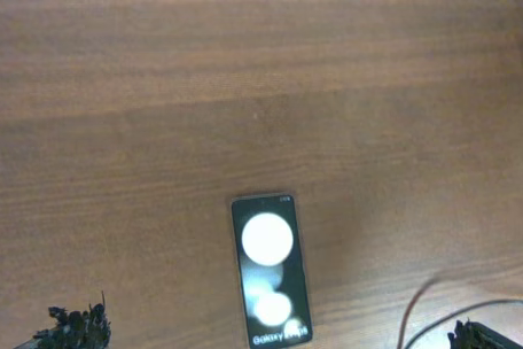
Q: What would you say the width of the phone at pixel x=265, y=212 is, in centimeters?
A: 6.9 centimeters
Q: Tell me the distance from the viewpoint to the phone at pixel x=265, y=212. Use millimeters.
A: 407 millimeters
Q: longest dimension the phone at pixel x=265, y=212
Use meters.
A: 0.164 meters
